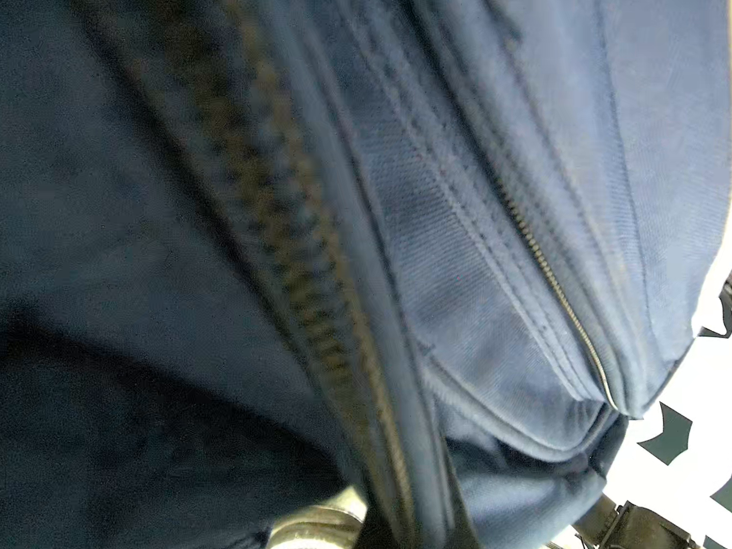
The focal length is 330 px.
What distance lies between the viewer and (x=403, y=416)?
80mm

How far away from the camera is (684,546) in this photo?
1.102 ft

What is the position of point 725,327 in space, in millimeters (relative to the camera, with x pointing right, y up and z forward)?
(692, -97, 548)

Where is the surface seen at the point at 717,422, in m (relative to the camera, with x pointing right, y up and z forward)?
(0.657, -0.261, 0.540)

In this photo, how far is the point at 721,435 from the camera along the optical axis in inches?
21.00

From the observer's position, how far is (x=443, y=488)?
68 mm

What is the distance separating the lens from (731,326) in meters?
0.542

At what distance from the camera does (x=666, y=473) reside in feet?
1.930

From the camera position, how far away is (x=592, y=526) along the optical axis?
40.8 centimetres

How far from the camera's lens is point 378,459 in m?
0.078

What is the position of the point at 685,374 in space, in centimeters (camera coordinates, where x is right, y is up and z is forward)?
(64.1, -18.9, 58.5)

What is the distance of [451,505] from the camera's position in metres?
0.065
